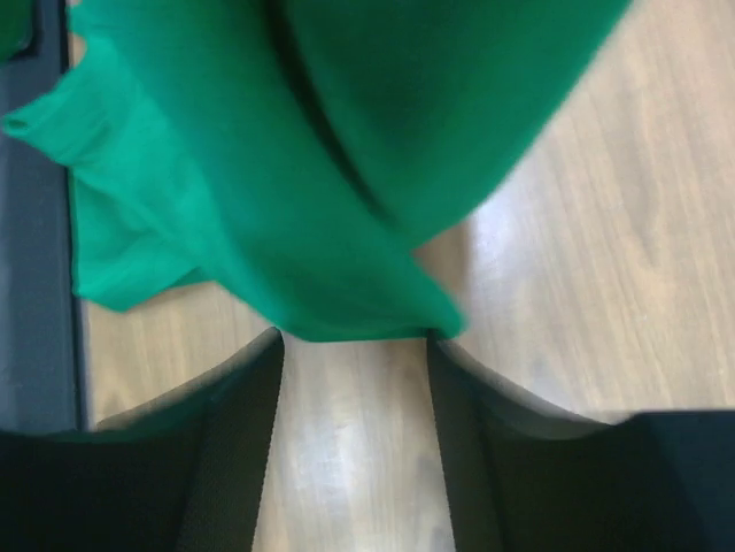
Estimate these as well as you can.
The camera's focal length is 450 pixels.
depth gap pixel (x=59, y=51) vs pixel (x=659, y=190)	7.0 centimeters
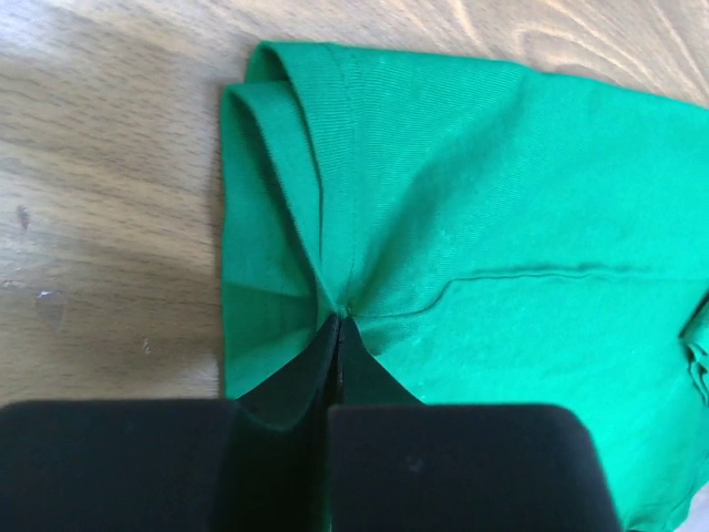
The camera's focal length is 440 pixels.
depth gap pixel (x=528, y=70) vs pixel (x=302, y=155)	3.6 centimeters
